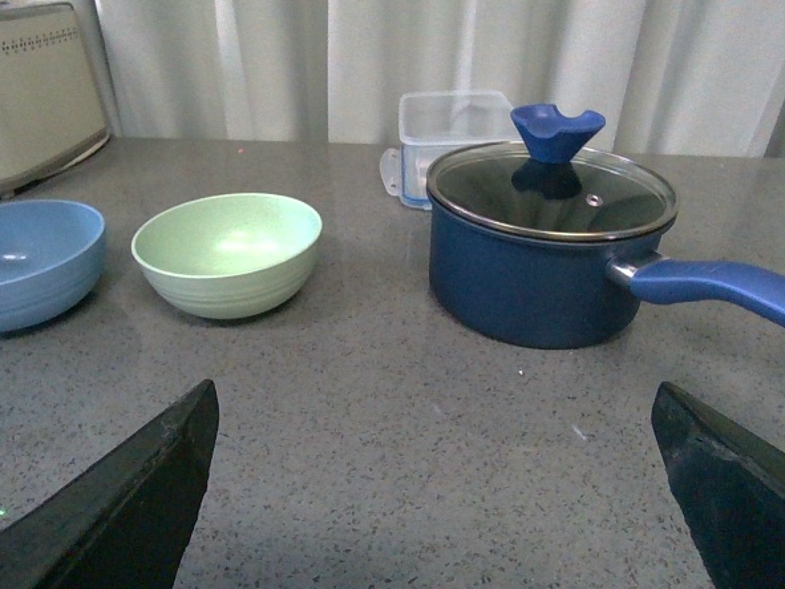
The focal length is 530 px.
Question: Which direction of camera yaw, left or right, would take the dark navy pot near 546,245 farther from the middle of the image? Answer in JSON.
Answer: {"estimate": "left"}

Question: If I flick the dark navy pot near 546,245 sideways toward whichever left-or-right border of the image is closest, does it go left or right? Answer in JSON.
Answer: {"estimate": "right"}

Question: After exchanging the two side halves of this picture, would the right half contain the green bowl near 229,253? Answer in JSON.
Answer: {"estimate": "yes"}

